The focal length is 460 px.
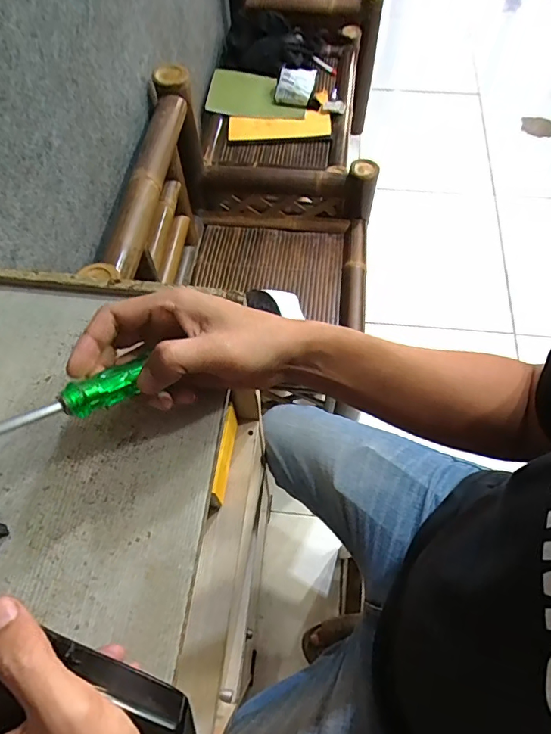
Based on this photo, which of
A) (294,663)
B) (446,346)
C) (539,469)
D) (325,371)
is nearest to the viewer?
(539,469)

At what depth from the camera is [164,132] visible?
0.93 metres

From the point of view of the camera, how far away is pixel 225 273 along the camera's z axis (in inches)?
45.58

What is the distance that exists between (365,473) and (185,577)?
0.41 m

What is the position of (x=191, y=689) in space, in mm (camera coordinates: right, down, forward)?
(-90, 348, 499)

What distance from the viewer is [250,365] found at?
1.002 feet

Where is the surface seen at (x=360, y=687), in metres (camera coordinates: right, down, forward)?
(0.097, 0.365, 0.527)

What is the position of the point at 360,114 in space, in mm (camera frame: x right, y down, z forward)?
(352, -1044, 1913)

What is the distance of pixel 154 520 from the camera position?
323mm

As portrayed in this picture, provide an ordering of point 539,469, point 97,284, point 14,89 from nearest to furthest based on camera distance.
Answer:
point 539,469 < point 97,284 < point 14,89

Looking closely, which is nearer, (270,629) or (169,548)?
(169,548)

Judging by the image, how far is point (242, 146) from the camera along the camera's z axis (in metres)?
1.32

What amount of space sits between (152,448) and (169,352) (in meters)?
0.10

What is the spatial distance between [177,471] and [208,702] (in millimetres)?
323

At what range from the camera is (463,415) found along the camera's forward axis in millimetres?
400

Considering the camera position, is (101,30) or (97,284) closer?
(97,284)

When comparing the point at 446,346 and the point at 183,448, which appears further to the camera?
the point at 446,346

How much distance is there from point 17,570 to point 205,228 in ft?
3.42

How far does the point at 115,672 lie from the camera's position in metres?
0.25

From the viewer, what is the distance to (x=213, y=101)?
1558 mm

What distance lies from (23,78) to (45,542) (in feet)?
1.95

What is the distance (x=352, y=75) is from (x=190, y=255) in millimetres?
1040

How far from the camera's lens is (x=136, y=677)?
0.26 meters
